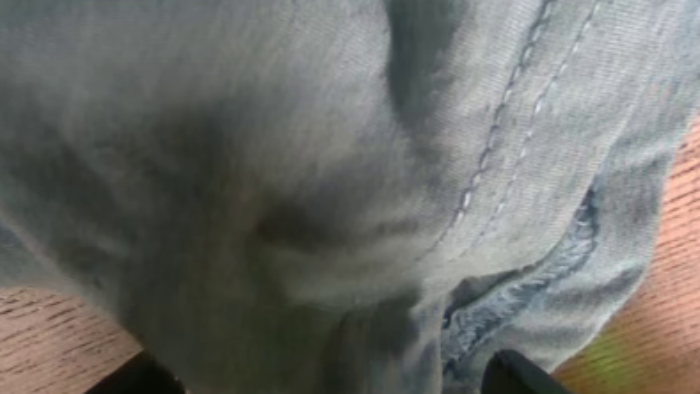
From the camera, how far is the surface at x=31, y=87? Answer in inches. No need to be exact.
3 inches
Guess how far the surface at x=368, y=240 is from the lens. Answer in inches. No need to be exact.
4 inches
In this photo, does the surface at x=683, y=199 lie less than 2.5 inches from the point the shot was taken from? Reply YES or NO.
NO
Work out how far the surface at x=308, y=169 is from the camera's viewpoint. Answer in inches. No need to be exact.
3 inches
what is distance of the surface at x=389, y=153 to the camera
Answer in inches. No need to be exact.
3 inches
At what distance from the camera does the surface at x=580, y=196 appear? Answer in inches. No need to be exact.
4 inches
